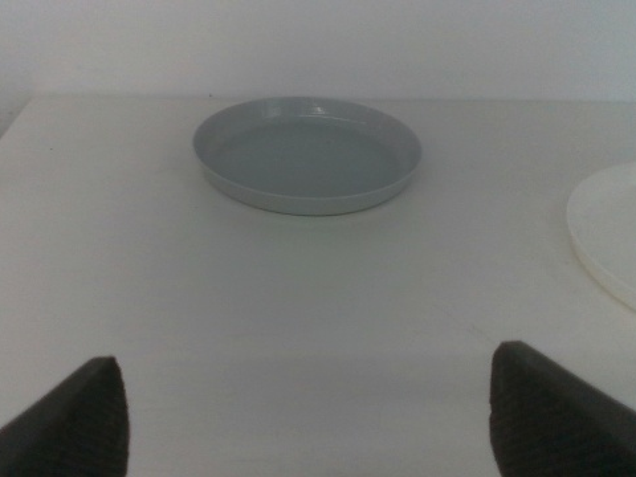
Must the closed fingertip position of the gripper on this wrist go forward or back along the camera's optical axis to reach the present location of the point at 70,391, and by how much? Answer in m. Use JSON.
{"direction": "back", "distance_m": 0.021}

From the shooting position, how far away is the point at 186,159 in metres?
0.51

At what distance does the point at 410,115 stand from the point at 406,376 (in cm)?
36.2

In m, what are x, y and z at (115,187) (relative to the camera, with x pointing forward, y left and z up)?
(0.461, 0.157, 0.040)

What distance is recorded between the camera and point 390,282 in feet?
1.26

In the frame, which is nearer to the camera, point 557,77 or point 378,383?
point 378,383

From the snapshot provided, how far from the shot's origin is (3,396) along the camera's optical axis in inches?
11.42

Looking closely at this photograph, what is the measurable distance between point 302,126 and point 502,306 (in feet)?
0.91

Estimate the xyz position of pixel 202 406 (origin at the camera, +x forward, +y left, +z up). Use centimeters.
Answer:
(29.2, 5.7, -8.2)

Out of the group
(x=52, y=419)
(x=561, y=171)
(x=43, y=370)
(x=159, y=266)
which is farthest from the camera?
(x=561, y=171)

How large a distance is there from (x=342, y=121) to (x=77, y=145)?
0.24 m

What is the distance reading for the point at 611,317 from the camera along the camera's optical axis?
0.37m

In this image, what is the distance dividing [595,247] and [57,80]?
51.4 centimetres

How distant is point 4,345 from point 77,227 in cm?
11.5

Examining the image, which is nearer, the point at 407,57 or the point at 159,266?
the point at 159,266

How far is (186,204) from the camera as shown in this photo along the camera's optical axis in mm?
446

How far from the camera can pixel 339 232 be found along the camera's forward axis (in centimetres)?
42.8

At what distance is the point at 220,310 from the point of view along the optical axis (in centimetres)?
35.2

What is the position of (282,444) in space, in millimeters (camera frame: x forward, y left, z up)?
(277, 16, -95)

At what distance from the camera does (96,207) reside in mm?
436

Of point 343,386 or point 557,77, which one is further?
point 557,77

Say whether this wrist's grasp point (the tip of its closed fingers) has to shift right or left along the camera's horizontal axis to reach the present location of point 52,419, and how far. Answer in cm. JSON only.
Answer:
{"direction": "left", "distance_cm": 3.9}

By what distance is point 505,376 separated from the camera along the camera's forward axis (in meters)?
0.11

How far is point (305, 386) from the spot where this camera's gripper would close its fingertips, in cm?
19.3

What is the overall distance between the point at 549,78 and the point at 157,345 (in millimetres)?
514

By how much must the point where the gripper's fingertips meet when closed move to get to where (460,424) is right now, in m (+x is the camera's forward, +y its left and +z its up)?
(0.174, -0.069, -0.059)

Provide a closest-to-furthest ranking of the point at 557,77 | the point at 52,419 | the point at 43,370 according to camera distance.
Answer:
the point at 52,419 < the point at 43,370 < the point at 557,77
